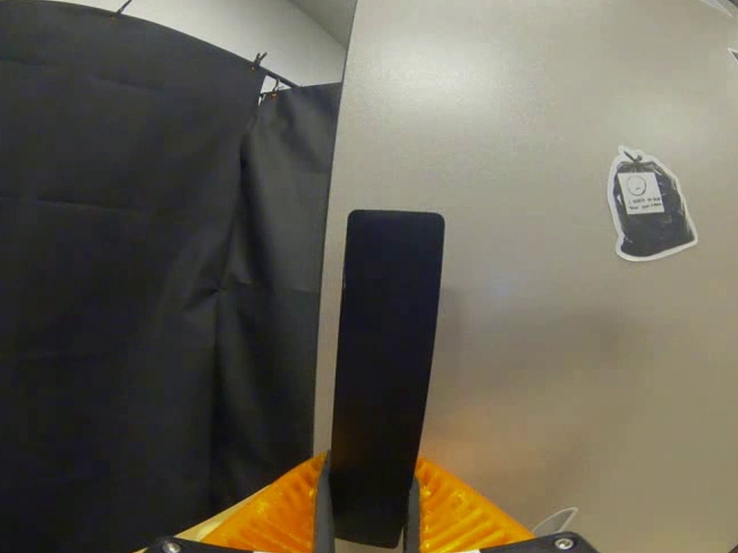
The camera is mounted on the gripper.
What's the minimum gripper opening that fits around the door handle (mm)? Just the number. 31
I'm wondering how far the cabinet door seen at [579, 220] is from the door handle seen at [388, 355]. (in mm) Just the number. 104
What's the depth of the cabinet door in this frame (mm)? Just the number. 133
